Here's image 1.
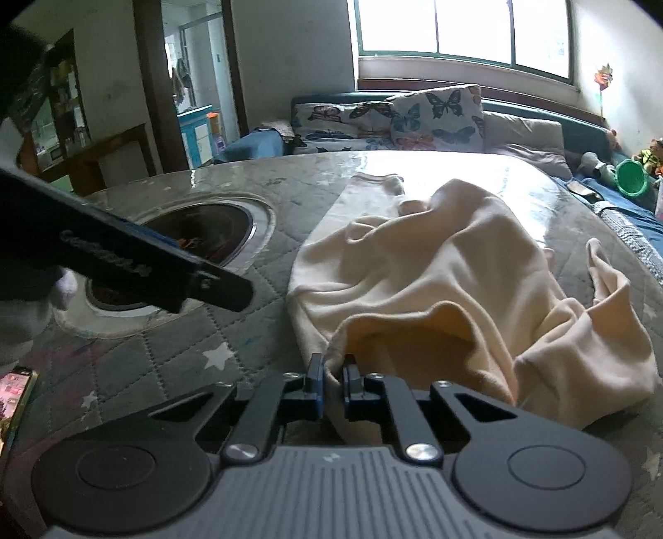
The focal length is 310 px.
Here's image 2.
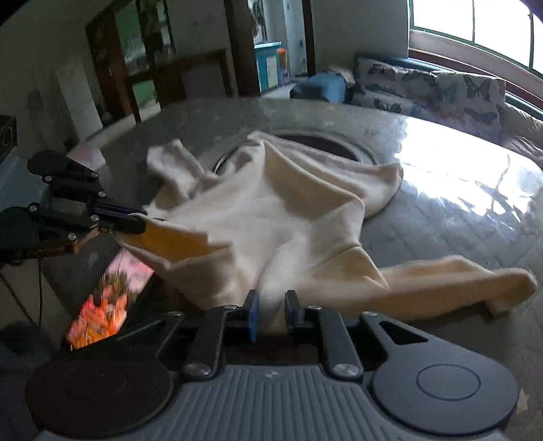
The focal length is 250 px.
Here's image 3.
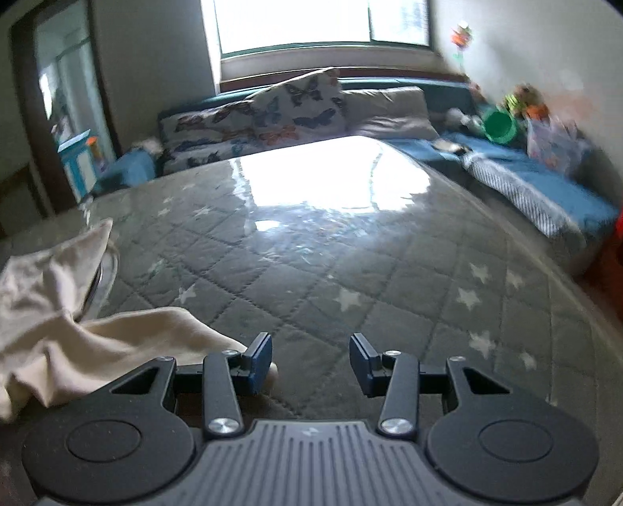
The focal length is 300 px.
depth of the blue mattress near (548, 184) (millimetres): 1152
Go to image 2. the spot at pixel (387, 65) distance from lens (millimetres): 1397
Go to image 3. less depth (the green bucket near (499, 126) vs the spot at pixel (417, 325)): spot at pixel (417, 325)
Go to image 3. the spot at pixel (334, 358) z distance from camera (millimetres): 196
